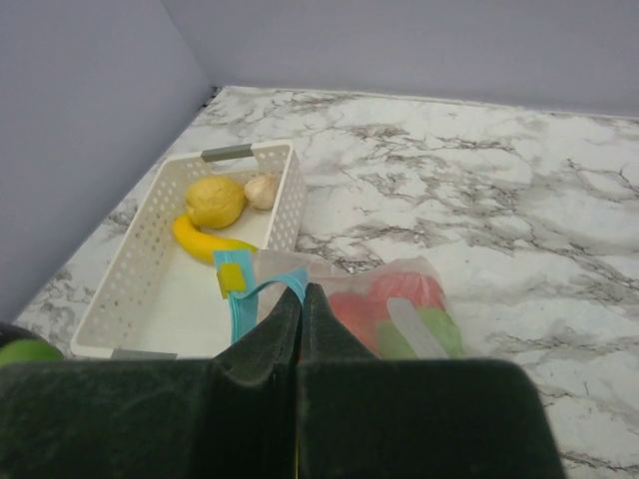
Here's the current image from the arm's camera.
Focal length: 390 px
[request] what depth is the basket @ <130, 289> at
[reply] 49.4 cm
[request] what depth is pixel <481, 294> at
[reply] 40.1 cm
[request] what depth is pixel <161, 323> at
[reply] 50.3 cm
[request] what depth is pixel <619, 43> at
[reply] 42.5 cm
[request] what depth is pixel <95, 407> at
[reply] 3.3 cm
[request] what depth is pixel <535, 346> at
[reply] 35.8 cm
[request] From where the camera stands, is pixel <161, 291> or pixel <459, 225> closer?
[reply] pixel <459, 225>
